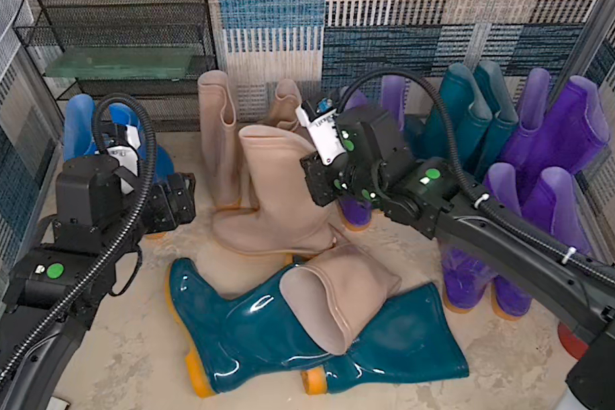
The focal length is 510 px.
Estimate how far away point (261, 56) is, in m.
1.130
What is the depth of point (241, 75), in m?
1.164
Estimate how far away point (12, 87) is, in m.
1.068
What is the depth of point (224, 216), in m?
0.980
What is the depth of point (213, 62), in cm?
109.0
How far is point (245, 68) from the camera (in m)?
1.147
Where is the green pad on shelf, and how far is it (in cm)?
(71, 62), 99.7 cm
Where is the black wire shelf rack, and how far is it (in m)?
(154, 46), 1.112 m
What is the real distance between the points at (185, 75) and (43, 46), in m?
0.366
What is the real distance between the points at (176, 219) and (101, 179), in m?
0.144
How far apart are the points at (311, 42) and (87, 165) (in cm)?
68.6
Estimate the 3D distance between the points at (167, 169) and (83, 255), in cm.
63.9
